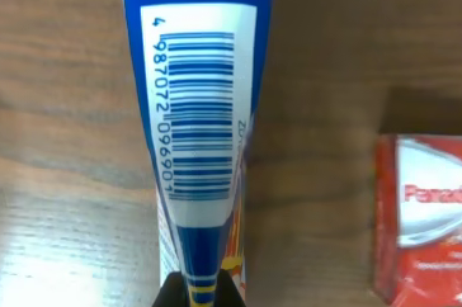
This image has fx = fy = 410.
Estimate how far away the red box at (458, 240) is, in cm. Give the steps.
Real size ~ 8.0 cm
Edges: (458, 306), (460, 136)
Apparent size = sqrt((460 - 458)**2 + (306 - 136)**2) = 170 px
Depth = focal length * real size / apparent size = 410 * 8.0 / 170 = 19.3 cm
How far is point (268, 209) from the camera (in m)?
0.231
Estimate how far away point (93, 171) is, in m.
0.230
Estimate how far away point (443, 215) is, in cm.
19.1
